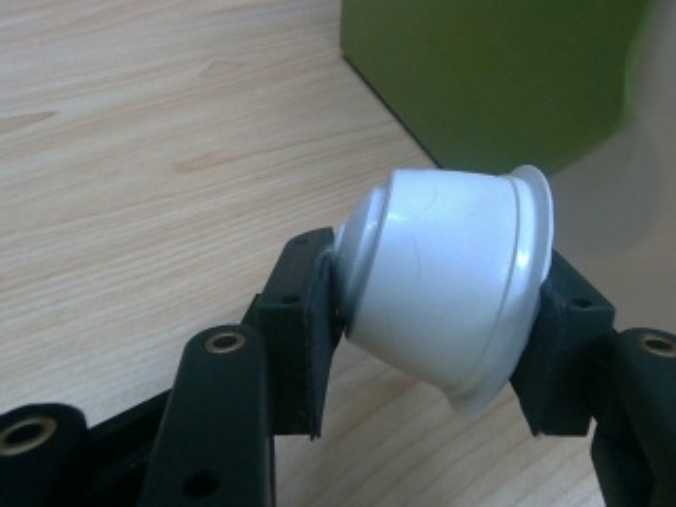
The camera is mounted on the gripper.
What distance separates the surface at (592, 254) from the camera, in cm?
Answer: 14.1 cm
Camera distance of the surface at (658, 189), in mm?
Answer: 112 mm
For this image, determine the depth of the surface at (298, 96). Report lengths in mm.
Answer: 216 mm
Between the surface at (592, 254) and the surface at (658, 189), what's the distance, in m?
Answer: 0.033 m
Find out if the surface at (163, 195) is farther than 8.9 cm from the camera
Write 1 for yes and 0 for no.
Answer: 1
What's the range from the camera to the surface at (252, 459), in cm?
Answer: 5.1 cm
